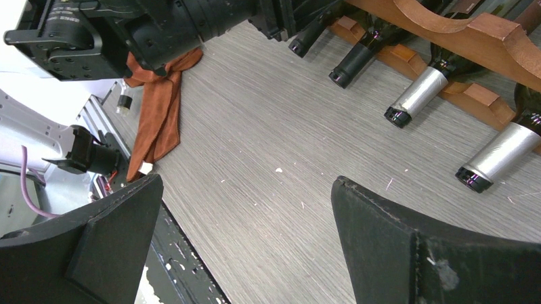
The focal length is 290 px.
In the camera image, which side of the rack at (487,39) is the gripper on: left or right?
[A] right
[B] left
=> B
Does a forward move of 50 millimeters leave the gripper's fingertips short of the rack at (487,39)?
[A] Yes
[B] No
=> A
